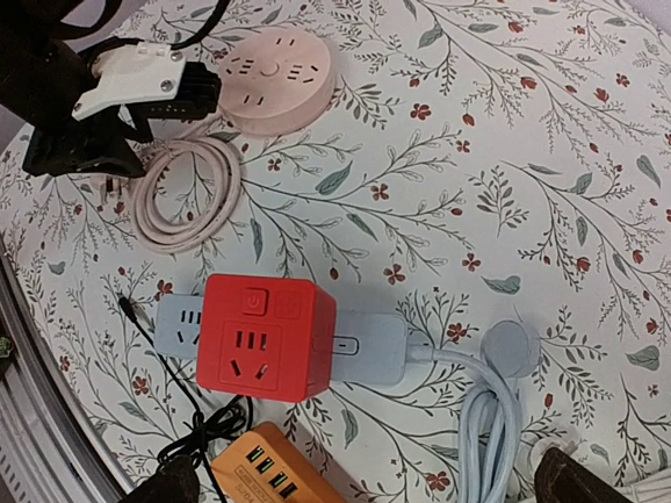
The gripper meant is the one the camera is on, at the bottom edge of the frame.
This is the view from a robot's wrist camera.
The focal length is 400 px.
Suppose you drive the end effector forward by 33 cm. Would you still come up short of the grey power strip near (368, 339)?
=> no
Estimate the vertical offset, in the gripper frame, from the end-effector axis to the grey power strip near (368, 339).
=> down: 4.7 cm
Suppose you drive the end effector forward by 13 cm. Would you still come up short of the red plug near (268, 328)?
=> no
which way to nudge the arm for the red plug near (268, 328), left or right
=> left
